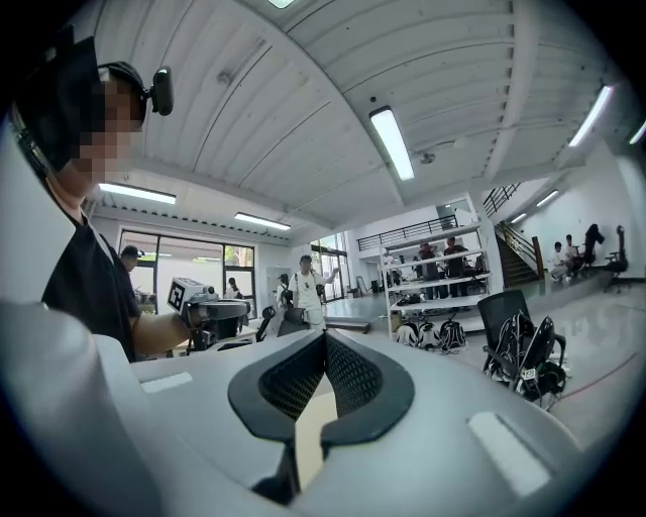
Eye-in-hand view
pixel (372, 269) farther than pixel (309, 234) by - 1.30 metres
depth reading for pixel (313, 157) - 1.82 metres
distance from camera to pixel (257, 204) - 2.49 metres
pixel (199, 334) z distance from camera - 0.25 metres
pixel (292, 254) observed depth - 5.22 metres
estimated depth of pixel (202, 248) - 3.43 metres
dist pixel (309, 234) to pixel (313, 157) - 2.94 metres
